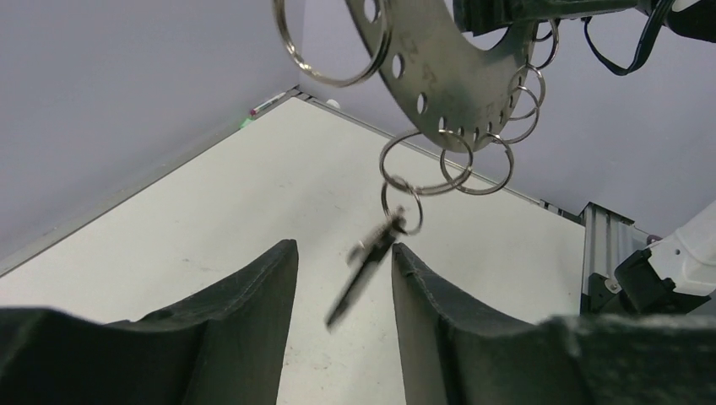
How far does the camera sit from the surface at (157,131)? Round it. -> around 62cm
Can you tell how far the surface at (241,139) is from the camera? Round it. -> around 74cm
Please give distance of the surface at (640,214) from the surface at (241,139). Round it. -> around 83cm
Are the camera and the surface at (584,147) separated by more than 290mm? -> yes
